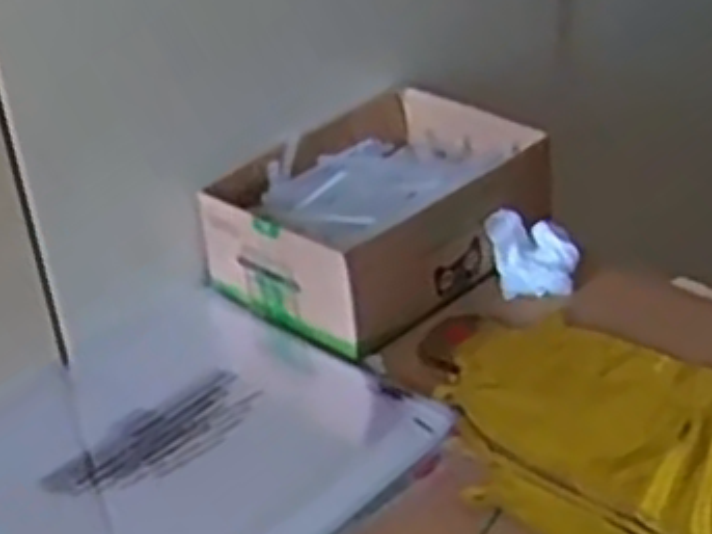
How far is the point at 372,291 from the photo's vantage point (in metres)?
0.69

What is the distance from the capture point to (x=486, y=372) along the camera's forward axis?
68.5 cm

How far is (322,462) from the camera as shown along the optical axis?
65.8cm

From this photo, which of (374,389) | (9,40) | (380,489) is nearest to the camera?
(380,489)

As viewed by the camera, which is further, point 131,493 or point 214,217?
point 214,217

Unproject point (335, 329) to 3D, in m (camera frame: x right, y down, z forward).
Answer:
(-0.012, 0.035, 0.708)

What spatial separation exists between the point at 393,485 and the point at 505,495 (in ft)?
0.19

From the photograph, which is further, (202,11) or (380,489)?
(202,11)

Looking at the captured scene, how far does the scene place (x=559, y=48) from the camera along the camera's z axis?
39.80 inches

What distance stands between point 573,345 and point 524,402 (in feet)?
0.18

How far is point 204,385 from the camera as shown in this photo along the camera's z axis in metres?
0.70

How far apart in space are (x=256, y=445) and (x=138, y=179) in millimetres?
301

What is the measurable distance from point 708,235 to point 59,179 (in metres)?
0.83

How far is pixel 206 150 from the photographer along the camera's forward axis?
90.7 centimetres

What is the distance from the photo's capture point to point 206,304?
77.9cm

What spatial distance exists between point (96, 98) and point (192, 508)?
36.4cm

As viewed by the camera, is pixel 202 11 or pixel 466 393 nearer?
pixel 466 393

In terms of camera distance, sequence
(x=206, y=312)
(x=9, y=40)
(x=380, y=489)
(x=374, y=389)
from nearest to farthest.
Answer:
1. (x=380, y=489)
2. (x=374, y=389)
3. (x=206, y=312)
4. (x=9, y=40)

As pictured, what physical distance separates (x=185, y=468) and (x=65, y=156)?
321 mm

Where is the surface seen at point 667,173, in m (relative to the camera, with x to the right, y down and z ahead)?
(0.360, -0.108, 1.430)

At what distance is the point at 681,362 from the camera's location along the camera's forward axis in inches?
27.01

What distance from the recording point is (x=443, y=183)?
796mm

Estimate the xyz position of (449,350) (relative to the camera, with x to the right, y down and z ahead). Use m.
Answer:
(0.053, 0.047, 0.710)
